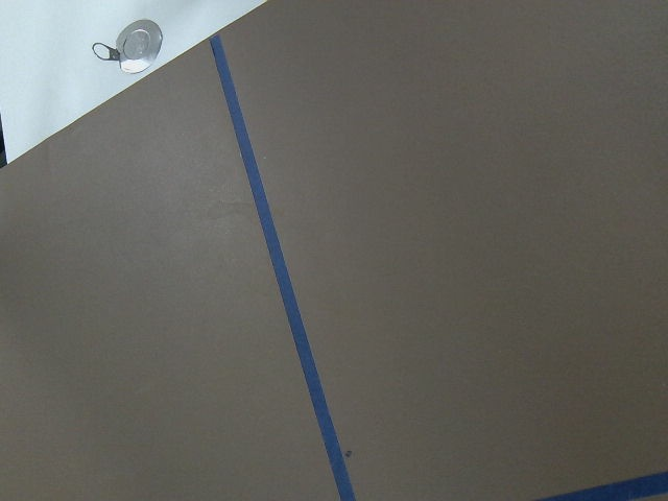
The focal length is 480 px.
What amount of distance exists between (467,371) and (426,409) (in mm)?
36

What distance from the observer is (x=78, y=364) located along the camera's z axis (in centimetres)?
42.4

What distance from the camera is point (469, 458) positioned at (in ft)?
0.97

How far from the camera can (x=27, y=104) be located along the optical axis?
64.7 centimetres

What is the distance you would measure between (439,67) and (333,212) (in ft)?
0.41

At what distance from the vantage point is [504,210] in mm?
306

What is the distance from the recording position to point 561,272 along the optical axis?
29.0 centimetres

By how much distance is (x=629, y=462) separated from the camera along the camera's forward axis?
265 mm

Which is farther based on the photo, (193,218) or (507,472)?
(193,218)

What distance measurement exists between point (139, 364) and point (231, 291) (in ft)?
0.34

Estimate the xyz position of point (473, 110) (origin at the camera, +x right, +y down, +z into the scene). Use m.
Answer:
(0.092, -0.095, 0.321)

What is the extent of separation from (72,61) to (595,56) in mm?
609

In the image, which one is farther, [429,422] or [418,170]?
[418,170]

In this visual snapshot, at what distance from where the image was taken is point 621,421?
0.882ft

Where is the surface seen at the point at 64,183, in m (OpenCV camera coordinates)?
(-0.256, -0.066, 0.458)

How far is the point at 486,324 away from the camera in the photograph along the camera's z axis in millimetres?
302

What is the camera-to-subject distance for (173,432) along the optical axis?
37.9cm

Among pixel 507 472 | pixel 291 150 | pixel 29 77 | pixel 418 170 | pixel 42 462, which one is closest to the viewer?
pixel 507 472

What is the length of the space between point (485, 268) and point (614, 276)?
0.07m

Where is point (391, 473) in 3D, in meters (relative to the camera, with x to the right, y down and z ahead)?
(0.037, 0.142, 0.312)

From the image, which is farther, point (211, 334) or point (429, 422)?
point (211, 334)

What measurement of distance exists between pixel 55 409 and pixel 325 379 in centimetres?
26.2

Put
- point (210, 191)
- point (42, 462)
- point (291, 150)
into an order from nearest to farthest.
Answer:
point (291, 150)
point (210, 191)
point (42, 462)
